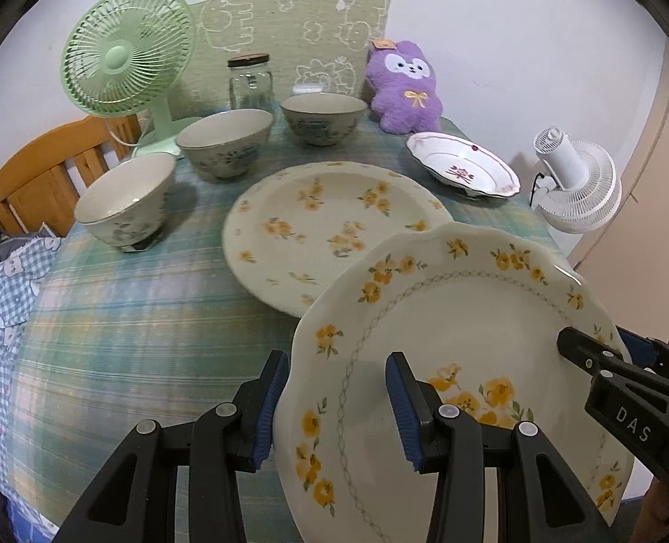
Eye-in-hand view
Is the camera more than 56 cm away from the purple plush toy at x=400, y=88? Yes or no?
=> No
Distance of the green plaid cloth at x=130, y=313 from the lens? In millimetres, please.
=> 202 mm
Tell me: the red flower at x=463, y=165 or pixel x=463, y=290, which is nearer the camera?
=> Pixel x=463, y=290
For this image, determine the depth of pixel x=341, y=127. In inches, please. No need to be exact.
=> 13 in
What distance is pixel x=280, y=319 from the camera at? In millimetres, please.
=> 209 mm
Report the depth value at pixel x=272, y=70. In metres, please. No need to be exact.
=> 0.45 m
